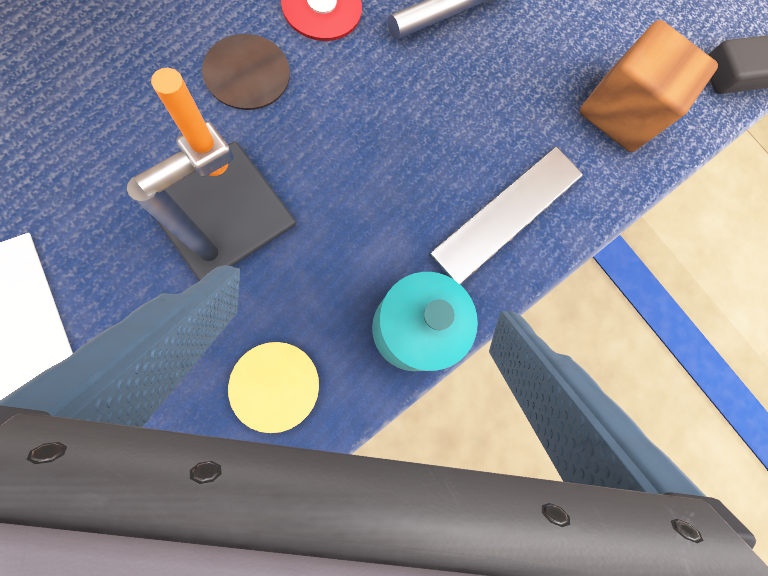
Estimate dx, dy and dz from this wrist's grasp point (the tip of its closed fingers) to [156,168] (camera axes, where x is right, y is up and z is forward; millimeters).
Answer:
(-147, 93, 73)

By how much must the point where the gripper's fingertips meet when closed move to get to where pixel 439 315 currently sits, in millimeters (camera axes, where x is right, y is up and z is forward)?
(54, -11, 139)

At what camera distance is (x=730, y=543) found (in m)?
0.072

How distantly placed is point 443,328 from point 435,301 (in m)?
0.023

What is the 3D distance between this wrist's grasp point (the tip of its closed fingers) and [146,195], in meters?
0.189

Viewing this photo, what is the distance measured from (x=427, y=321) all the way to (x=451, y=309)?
0.076 feet

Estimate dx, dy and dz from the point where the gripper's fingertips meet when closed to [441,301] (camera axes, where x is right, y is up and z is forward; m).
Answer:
(0.056, 0.000, 0.142)

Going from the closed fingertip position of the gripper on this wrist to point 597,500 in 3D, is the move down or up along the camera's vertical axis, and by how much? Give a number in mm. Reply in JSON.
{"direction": "down", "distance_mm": 27}

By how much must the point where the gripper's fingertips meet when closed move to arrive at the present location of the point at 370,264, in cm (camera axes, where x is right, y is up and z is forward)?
(-0.8, 3.8, 25.7)

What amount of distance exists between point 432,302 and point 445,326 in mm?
23

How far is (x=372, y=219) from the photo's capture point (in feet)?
1.560

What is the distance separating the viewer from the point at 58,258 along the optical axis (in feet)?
1.397

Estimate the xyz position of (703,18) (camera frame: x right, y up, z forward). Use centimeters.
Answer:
(46.0, 38.8, 59.7)

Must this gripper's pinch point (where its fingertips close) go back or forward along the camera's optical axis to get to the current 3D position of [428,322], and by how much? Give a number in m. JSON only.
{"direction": "forward", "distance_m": 0.137}

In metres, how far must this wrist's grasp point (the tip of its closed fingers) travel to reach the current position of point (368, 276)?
0.255

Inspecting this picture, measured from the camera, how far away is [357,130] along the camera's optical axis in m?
0.496

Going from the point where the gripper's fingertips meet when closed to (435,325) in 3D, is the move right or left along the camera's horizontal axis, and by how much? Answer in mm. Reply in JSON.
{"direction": "right", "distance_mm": 50}

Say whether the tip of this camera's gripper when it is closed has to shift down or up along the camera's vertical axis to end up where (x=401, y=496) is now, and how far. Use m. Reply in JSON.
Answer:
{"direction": "down", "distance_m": 0.023}

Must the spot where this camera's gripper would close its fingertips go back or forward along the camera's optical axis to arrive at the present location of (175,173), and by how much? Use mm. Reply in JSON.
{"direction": "forward", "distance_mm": 77}

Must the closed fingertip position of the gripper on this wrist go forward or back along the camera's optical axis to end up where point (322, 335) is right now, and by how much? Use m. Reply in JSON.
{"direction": "forward", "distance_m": 0.235}
